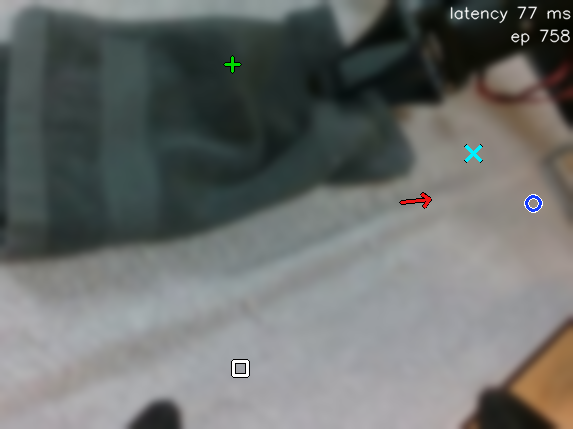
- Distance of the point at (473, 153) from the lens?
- roughly 0.476 m
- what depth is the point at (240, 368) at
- roughly 0.314 m
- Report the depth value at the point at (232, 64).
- roughly 0.363 m
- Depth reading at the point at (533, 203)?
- roughly 0.494 m
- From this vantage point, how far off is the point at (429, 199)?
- roughly 0.432 m
